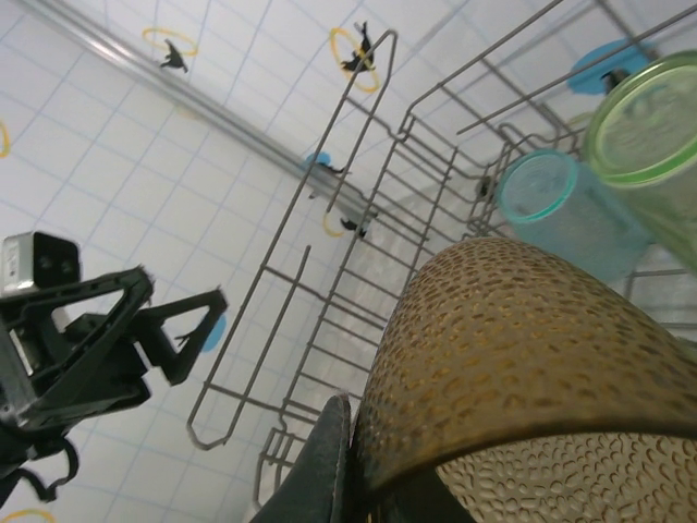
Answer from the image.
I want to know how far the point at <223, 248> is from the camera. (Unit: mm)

825 millimetres

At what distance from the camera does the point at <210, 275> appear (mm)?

809 millimetres

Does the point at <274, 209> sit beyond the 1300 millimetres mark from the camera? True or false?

false

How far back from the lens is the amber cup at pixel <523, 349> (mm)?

67 millimetres

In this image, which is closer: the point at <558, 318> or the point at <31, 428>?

the point at <558, 318>

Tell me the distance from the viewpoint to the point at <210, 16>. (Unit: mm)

621 millimetres

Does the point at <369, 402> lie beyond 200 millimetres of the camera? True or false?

false

